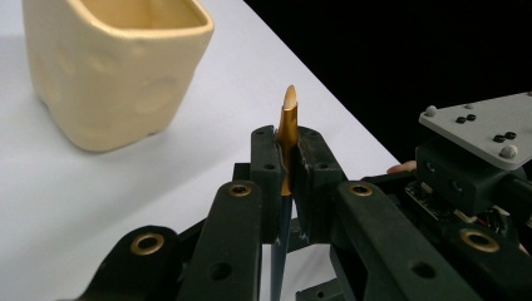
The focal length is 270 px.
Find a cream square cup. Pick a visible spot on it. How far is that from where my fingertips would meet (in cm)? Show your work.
Where the fingertips would meet: at (277, 138), depth ≈ 10.8 cm
Cream square cup: at (117, 49), depth ≈ 13.3 cm
Forward = object depth - fingertip depth = 13.3 - 10.8 = 2.5 cm
Right of the fingertips ≈ -7.8 cm
Down from the fingertips ≈ -4.5 cm
Straight-line distance = √(forward² + right² + down²) = √(2.5² + (-7.8)² + (-4.5)²) = 9.3 cm
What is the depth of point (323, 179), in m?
0.08
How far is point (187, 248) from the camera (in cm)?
7.0
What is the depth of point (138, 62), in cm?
14.6
